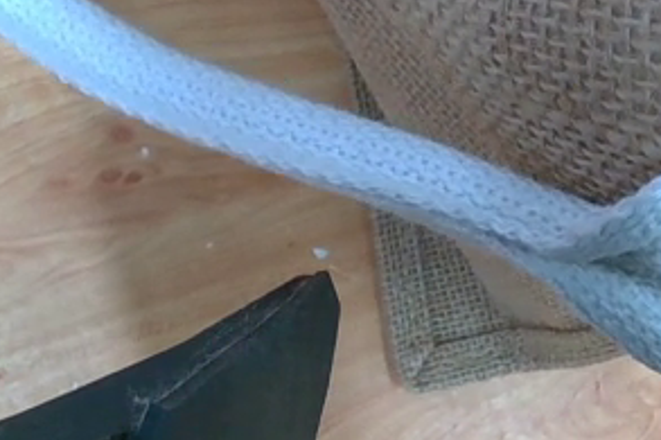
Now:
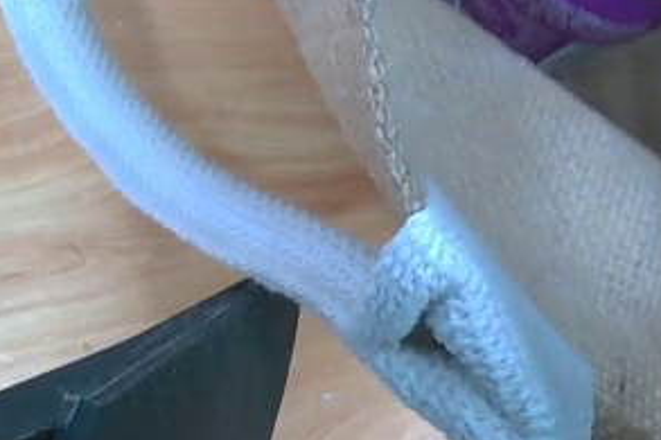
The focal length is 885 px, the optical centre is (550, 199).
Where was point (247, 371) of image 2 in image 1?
on the gripper
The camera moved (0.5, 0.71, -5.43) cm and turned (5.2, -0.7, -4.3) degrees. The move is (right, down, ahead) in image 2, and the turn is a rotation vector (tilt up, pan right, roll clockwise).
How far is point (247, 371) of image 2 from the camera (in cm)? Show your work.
In image 1: it moves with the camera, so can't triangulate
Estimated depth ≈ 12.7 cm
